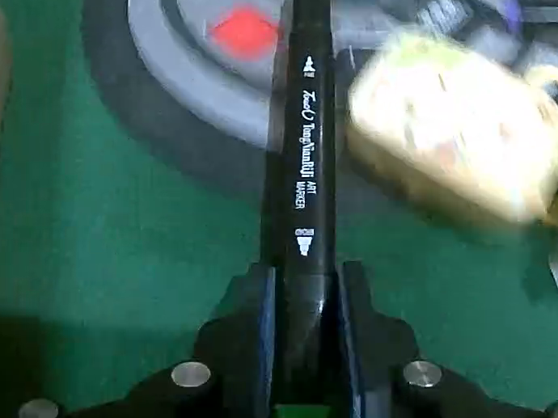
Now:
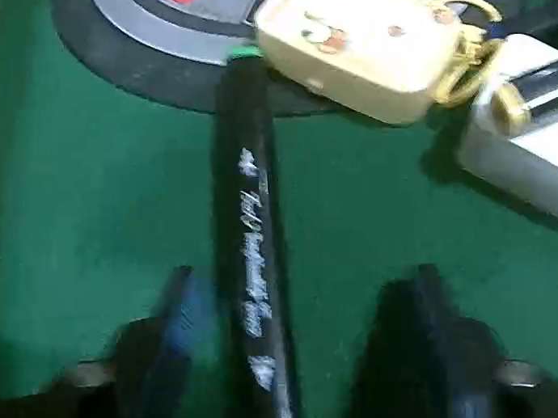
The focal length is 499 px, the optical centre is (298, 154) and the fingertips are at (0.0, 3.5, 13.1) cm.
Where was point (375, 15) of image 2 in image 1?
[481, 110]
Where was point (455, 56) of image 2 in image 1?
out of view
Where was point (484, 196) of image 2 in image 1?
out of view
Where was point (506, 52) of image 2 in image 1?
out of view
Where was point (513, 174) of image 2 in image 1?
out of view
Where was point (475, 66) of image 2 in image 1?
out of view
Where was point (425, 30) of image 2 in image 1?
[533, 132]
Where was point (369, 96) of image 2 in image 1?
[473, 213]
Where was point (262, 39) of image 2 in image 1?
[356, 133]
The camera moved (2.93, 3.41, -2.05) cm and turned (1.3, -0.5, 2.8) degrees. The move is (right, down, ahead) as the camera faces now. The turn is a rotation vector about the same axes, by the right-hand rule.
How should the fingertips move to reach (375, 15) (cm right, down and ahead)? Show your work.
Same point in image 1: (481, 110)
Lens distortion: small
With the camera's turn undone = (481, 110) rotated by (-1.3, 0.5, -2.8) degrees = (483, 112)
Disparity in x = 483 − 375 = 108 px
Pixels from centre = 483 − 298 = 185 px
Depth = (focal length × move right − pixels from centre × move ahead) ÷ disparity = (499 × 2.93 − 185 × (-2.05)) ÷ 108 = (1462.07 − (-379.25)) ÷ 108 = 1841.32 ÷ 108 = 17.0 cm
Right of the camera ≈ 2.7 cm
Down from the camera ≈ -4.9 cm
Offset = (right, down, depth) − fingertips = (2.7, -4.9, 17.0) − (0.0, 3.5, 13.1) = (2.7, -8.4, 3.9) cm
Would the fingertips close on that exact spot? no
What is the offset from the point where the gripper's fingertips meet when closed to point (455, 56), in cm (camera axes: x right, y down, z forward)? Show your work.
Same point in image 1: out of view, so can't triangulate
Depth ≈ 15.8 cm
Right of the camera ≈ 5.2 cm
Down from the camera ≈ -3.3 cm
Offset = (right, down, depth) − fingertips = (5.2, -3.3, 15.8) − (0.0, 3.5, 13.1) = (5.2, -6.8, 2.7) cm
Would the fingertips close on that exact spot? no
